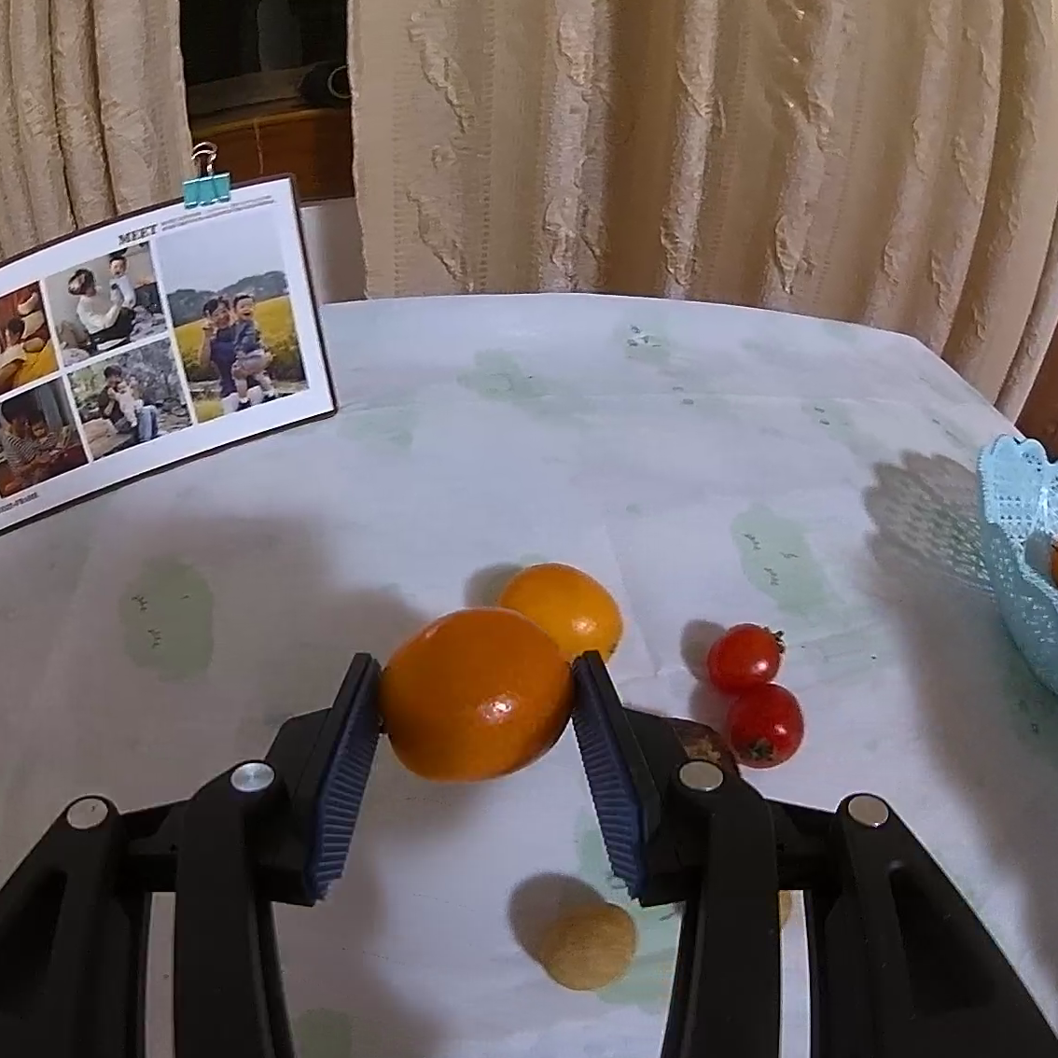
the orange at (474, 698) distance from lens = 105 millimetres
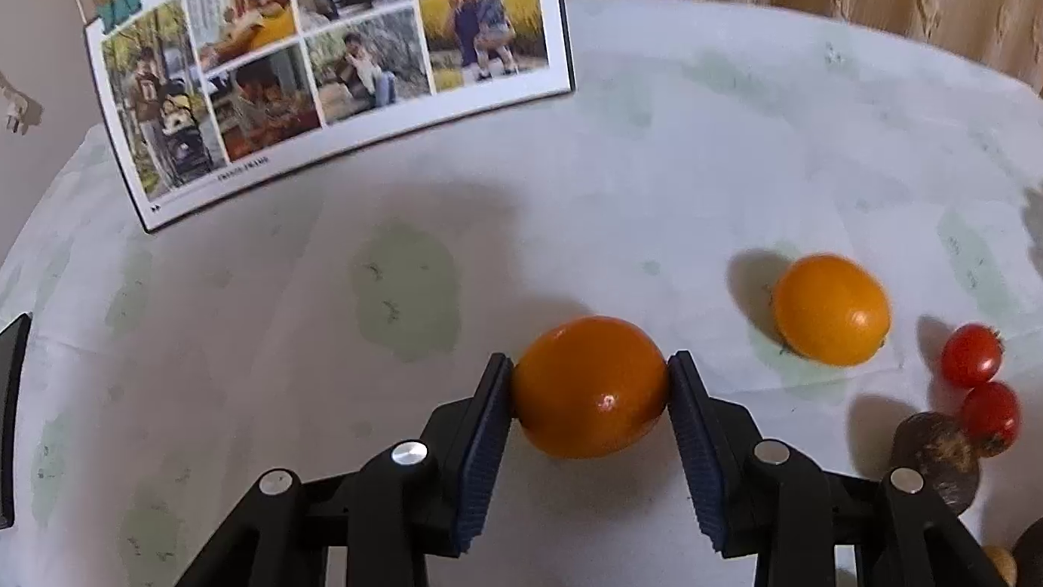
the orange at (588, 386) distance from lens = 106 millimetres
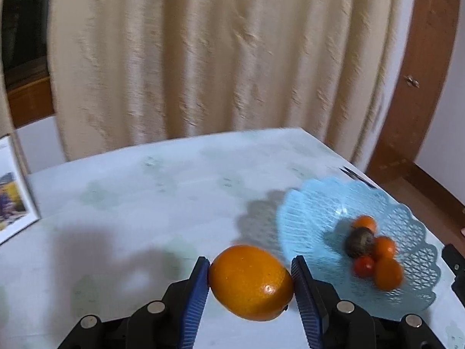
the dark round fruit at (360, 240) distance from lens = 255 millimetres
